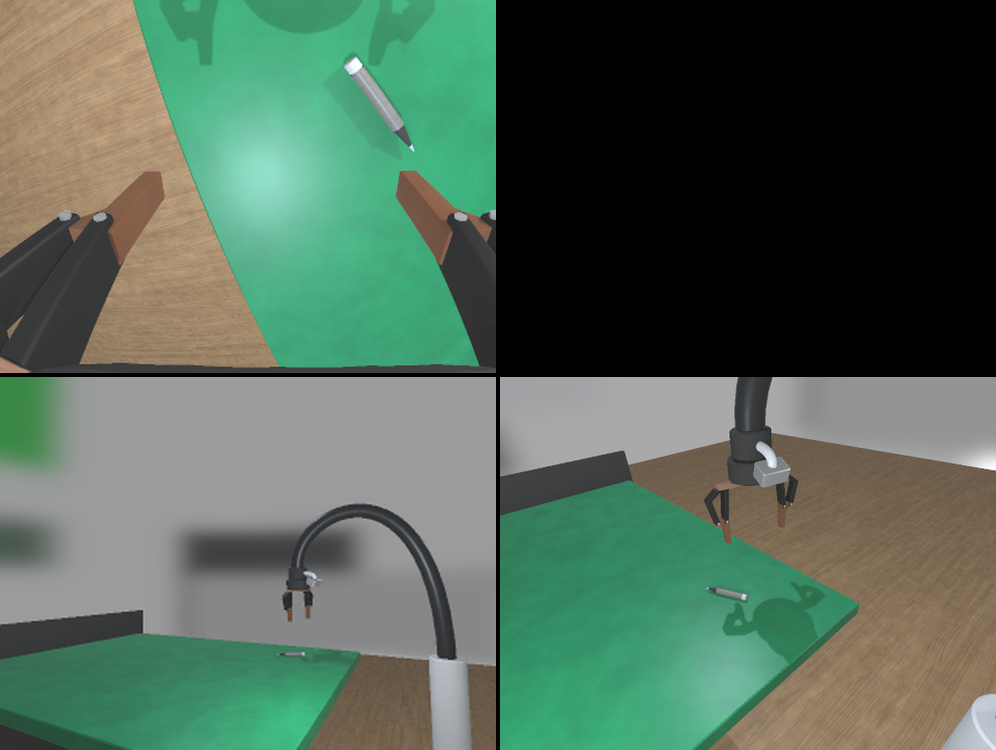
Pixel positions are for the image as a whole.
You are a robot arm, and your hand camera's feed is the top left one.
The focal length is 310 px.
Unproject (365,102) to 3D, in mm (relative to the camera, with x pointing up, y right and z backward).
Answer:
(61, 85, -207)

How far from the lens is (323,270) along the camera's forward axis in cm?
27.5

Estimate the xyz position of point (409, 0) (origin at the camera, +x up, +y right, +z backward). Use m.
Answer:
(0.131, 0.114, -0.171)

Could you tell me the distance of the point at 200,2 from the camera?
18.9cm

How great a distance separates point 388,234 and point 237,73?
7.29 inches

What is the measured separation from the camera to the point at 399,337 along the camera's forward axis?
0.32 metres

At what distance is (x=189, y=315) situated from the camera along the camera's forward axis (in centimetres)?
168.2

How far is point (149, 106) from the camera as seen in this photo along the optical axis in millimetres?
1182

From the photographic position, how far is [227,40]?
0.20m

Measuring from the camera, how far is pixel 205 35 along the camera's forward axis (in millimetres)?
199

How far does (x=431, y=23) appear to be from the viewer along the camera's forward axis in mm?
175

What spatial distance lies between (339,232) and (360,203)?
0.03 m

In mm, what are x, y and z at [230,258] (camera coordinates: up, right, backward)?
(-66, -17, -279)

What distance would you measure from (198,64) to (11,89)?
5.198ft

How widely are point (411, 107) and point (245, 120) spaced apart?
0.416ft

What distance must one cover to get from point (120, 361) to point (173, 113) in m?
2.53

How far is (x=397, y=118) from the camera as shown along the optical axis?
0.653ft
